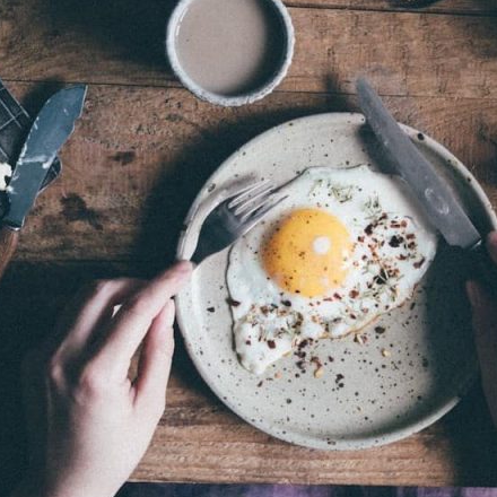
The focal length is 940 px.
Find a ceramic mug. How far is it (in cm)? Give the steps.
Location: (277, 61)
Endpoints: (168, 26), (293, 58)
Apparent size = √((293 - 168)² + (58 - 26)²) = 129 px
Real size ≈ 8.1 cm
Distance from the camera = focal length · real size / apparent size = 940 · 8.1 / 129 = 59.0 cm
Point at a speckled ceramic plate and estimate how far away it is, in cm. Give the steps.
Location: (354, 369)
Endpoints: (277, 127), (378, 443)
Apparent size = √((378 - 277)² + (443 - 127)²) = 332 px
Real size ≈ 22.6 cm
Distance from the camera = focal length · real size / apparent size = 940 · 22.6 / 332 = 64.0 cm
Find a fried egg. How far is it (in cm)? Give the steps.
Location: (324, 263)
Endpoints: (234, 334), (408, 195)
Apparent size = √((408 - 234)² + (334 - 195)²) = 223 px
Real size ≈ 15.1 cm
Distance from the camera = focal length · real size / apparent size = 940 · 15.1 / 223 = 63.7 cm
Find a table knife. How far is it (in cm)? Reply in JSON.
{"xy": [19, 202], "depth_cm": 61.9}
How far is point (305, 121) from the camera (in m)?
0.620
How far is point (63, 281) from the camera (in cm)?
63.6
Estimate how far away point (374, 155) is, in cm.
63.6
